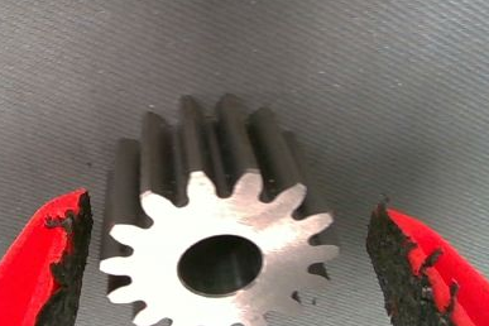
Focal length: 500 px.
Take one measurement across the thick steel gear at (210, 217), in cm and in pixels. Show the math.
Physical size ≈ 3.8 cm
Edge pixels: (106, 211), (329, 225)
Size in the image = √((329 − 106)² + (225 − 211)²) = 223 px
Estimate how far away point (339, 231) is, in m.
0.121
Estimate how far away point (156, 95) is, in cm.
9.8
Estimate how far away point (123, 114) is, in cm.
10.0
